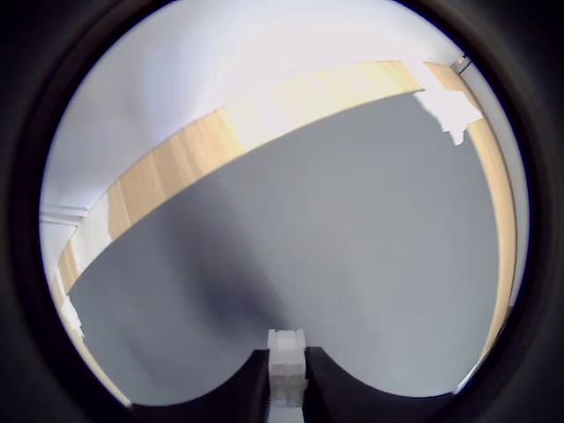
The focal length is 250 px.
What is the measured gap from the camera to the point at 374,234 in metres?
0.104

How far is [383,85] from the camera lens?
10.9 centimetres

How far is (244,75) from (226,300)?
98mm

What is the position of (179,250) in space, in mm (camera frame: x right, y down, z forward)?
(-46, 14, 100)

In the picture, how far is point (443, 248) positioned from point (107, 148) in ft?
0.567

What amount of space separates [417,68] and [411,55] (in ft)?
0.046

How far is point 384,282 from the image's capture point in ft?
0.340

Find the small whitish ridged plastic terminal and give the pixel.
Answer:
(286, 352)

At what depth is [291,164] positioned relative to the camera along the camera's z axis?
4.10 inches

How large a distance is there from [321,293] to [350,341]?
0.031 meters

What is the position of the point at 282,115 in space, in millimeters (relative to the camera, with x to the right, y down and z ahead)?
(-1, -47, 105)

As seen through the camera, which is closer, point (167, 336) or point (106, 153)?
point (106, 153)

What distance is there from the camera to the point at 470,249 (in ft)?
0.351

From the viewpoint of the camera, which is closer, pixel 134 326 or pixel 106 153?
pixel 106 153

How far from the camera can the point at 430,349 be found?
10.2 cm

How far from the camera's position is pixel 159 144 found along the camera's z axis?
0.336ft

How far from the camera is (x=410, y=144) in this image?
10.8cm
